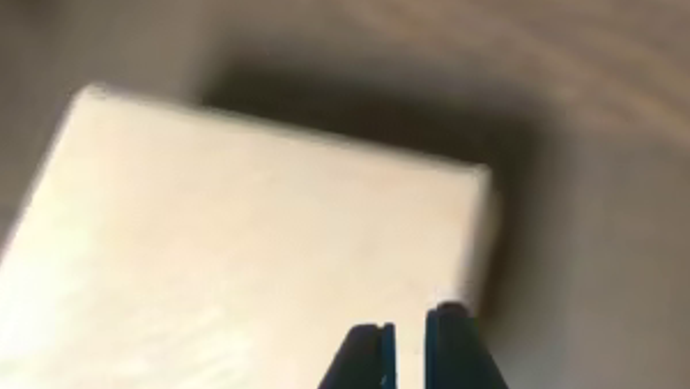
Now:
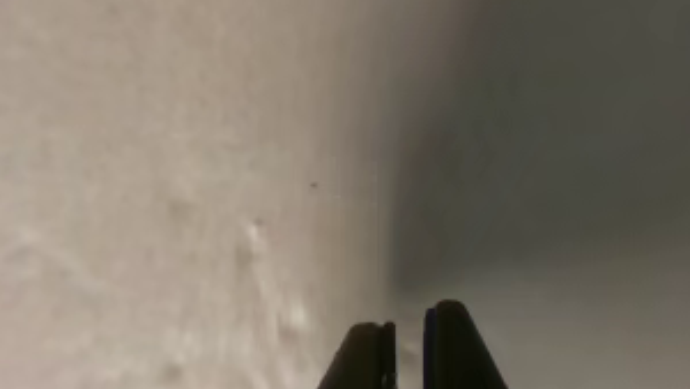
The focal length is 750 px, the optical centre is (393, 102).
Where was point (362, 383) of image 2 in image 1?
on the gripper
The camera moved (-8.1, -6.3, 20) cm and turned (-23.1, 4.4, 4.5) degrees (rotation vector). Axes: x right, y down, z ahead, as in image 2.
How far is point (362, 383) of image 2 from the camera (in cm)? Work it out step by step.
In image 1: it moves with the camera, so can't triangulate
Depth by eye: about 7.7 cm
